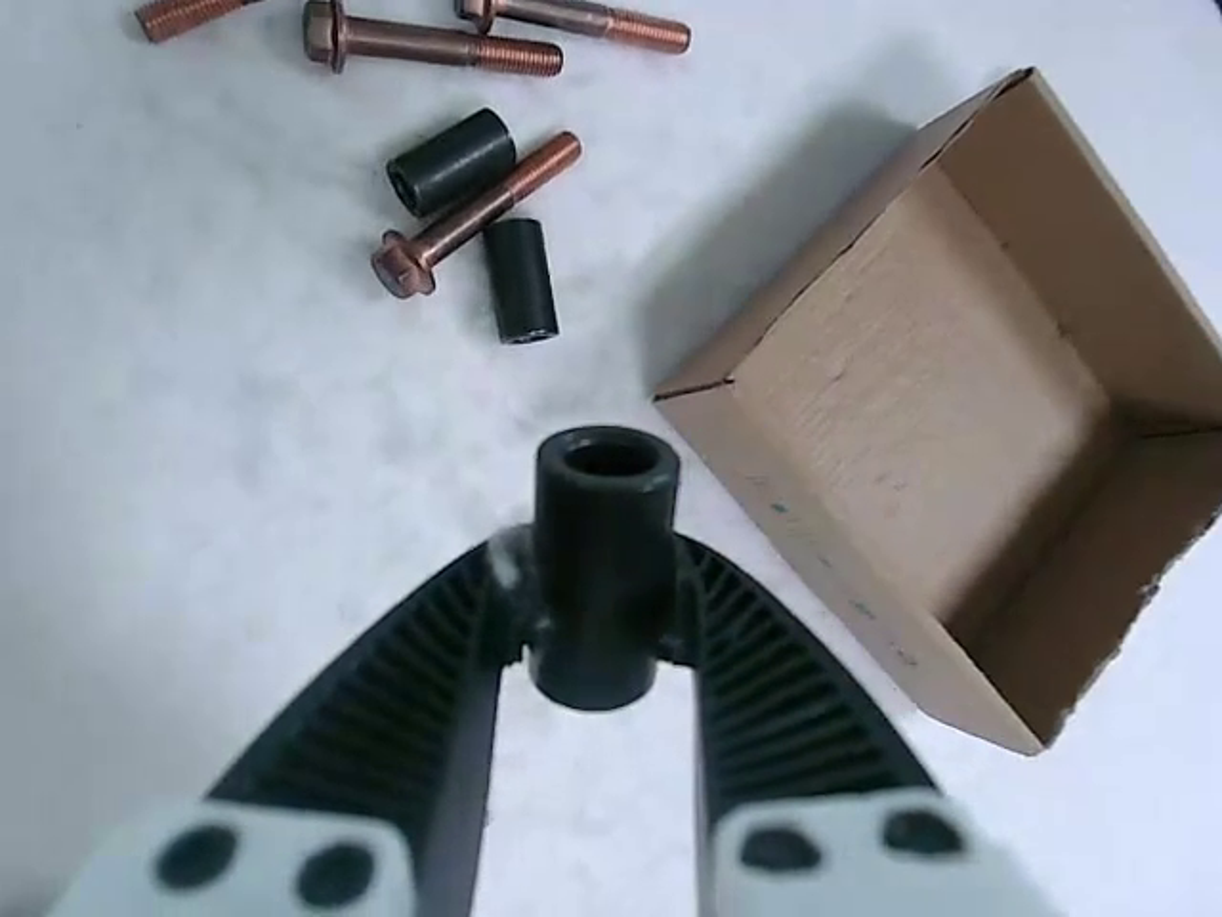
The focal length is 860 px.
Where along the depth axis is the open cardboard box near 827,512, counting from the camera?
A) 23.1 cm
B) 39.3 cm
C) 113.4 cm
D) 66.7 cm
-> A) 23.1 cm
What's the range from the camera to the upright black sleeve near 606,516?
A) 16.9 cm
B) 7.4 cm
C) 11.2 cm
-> C) 11.2 cm
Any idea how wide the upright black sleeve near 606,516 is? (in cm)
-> 2.0 cm
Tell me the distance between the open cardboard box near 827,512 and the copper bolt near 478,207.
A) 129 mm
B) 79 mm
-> A) 129 mm
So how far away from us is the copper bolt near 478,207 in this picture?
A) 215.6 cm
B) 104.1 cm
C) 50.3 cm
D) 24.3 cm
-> D) 24.3 cm
